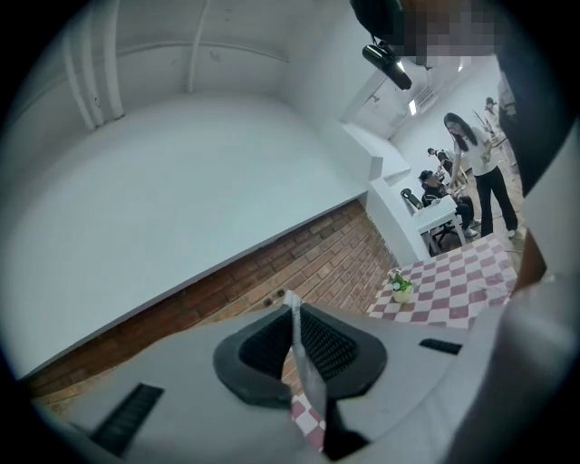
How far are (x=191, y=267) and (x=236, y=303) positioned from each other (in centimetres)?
23.7

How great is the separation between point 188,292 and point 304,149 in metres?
1.135

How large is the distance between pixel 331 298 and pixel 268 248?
43.2 centimetres

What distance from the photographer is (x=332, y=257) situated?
0.808 meters

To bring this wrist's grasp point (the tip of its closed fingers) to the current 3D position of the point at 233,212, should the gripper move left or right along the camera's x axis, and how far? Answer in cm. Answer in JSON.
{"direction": "left", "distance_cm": 24.3}

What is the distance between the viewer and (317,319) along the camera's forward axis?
8.3cm

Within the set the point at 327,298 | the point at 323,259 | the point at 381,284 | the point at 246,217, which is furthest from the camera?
the point at 381,284

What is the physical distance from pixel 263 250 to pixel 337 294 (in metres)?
0.480

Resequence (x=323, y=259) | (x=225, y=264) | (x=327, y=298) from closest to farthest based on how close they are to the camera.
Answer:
(x=225, y=264)
(x=327, y=298)
(x=323, y=259)

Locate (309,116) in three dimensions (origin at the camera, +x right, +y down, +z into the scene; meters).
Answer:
(0.182, -1.315, 1.231)

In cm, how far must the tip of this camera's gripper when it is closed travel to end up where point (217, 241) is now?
43.2

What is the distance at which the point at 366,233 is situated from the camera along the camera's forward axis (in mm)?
1064

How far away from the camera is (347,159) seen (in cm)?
109.0

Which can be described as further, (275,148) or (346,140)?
(346,140)

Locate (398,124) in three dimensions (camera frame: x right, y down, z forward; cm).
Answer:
(392.6, -412.9, 349.8)

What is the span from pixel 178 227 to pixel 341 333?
1.808 ft

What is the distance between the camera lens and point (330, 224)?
915 mm

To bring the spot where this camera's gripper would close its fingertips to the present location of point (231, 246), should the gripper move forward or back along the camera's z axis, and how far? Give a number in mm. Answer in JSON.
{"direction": "forward", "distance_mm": 348}

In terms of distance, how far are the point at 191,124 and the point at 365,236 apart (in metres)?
1.491

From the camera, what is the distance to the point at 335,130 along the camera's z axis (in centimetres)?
103.6

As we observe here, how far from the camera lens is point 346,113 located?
1.023 metres

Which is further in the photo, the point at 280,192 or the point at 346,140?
the point at 346,140

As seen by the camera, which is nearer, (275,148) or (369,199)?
(275,148)

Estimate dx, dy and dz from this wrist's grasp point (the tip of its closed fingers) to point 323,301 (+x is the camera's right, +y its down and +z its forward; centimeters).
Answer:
(14.9, 29.5, 55.8)

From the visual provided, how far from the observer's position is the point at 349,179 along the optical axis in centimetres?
103.6

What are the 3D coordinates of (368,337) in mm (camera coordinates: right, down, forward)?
(37, 50, 52)

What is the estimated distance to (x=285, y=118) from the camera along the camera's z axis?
1.092 m
